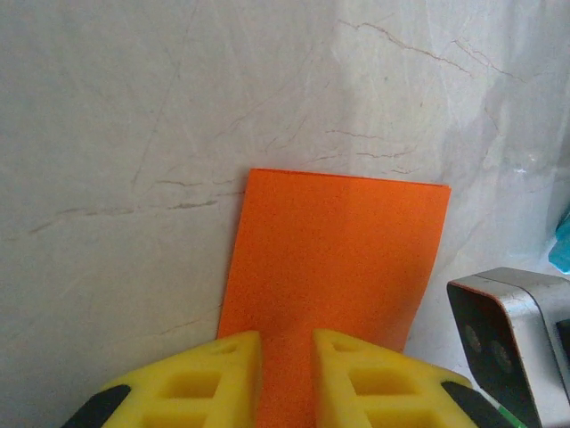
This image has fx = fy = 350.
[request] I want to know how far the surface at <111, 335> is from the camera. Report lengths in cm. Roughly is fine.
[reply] about 7 cm
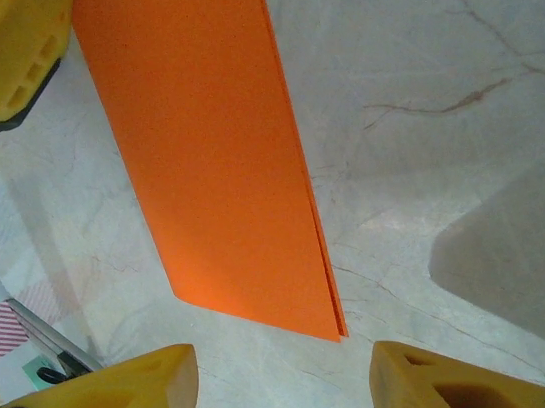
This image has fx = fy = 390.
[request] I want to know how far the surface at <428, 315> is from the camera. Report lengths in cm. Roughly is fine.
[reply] about 10 cm
